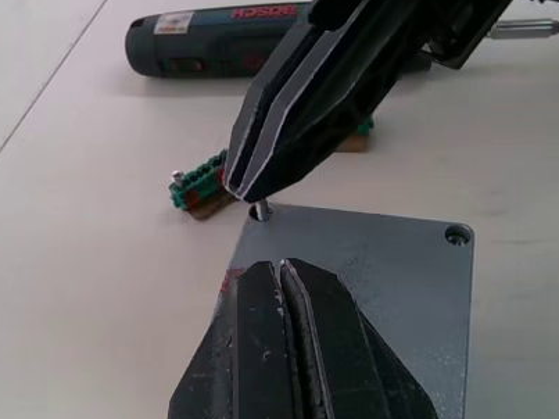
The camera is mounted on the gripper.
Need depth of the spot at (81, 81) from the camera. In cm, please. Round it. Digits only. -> 31
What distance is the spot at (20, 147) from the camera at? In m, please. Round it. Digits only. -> 0.28
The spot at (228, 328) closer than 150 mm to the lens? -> yes
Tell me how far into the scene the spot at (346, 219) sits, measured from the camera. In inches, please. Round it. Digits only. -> 6
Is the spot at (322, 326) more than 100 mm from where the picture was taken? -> no
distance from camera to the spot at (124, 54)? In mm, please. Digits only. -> 324
